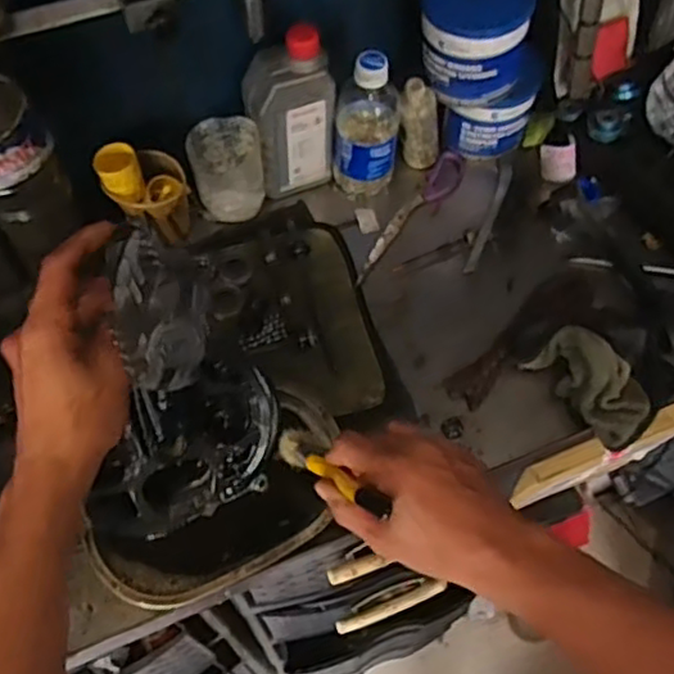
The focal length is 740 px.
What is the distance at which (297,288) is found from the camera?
2.409 feet

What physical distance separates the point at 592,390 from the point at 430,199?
281 millimetres

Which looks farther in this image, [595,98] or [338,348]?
[595,98]

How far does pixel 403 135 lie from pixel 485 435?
327 mm

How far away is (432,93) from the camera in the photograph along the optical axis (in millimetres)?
745

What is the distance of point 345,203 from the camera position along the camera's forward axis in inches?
31.25

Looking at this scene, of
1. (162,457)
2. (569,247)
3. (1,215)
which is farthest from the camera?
(569,247)

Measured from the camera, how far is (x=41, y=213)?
647 millimetres

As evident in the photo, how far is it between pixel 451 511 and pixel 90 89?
50.5cm

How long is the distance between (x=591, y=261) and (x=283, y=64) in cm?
36.3

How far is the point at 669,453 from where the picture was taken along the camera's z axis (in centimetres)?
119.0

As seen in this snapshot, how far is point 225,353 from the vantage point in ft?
2.298

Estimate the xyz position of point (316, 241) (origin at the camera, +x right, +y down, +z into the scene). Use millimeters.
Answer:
(-21, -97, 763)

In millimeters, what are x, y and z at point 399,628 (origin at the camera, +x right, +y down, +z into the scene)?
(87, 404, 1031)

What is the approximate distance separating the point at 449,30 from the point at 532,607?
0.503 meters

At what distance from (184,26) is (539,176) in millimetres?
393

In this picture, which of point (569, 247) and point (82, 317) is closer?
point (82, 317)

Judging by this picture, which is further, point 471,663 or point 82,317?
point 471,663

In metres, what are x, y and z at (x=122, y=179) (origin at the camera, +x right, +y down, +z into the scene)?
(-0.201, -0.148, 0.692)

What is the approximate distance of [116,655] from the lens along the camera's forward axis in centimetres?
62.0

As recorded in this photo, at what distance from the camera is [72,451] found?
41.1cm

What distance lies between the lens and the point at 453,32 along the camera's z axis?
2.238 ft

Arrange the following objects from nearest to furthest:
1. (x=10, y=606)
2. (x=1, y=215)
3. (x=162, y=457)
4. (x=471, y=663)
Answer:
(x=10, y=606), (x=162, y=457), (x=1, y=215), (x=471, y=663)
